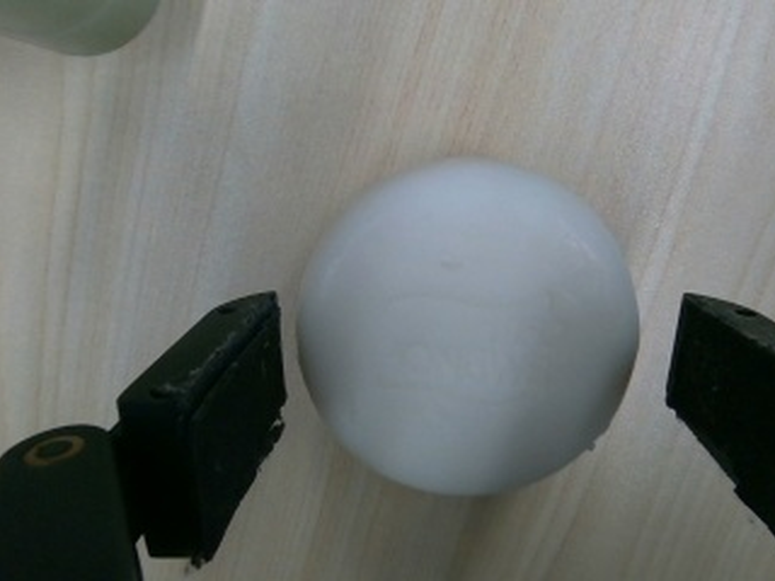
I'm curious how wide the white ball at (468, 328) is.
2.3 in.
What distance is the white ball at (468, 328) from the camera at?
3.0 in.
